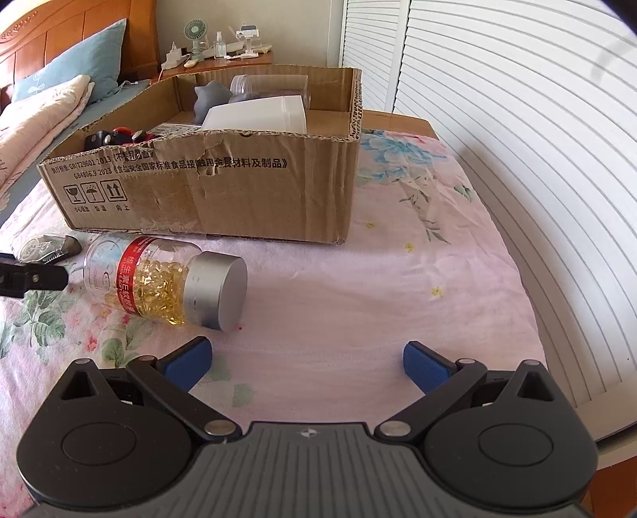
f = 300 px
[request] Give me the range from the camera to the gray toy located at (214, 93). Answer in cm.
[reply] Around 25.9 centimeters
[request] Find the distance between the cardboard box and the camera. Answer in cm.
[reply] Around 15.9 centimeters
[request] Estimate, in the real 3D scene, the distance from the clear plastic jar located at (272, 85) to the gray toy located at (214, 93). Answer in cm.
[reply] Around 7.0 centimeters
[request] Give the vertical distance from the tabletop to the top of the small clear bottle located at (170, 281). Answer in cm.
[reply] Around 4.6 centimeters
